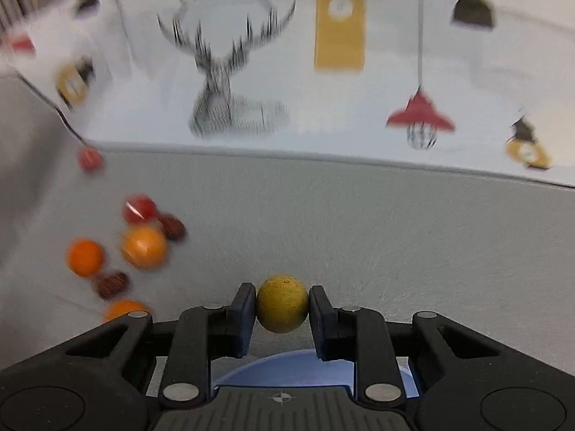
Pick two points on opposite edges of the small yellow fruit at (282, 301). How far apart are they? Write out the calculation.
Actual size ~ 2.4 cm
Edge pixels: (282, 275), (282, 333)
Size in pixels = 333 - 275 = 58 px
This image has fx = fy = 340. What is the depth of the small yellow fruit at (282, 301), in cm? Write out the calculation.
Distance = focal length * actual size / size in pixels = 340 * 2.4 / 58 = 14.1 cm
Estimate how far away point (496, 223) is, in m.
0.282
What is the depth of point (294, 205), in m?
0.323
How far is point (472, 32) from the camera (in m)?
0.321
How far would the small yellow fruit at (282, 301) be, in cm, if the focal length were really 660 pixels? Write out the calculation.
Distance = focal length * actual size / size in pixels = 660 * 2.4 / 58 = 27.3 cm
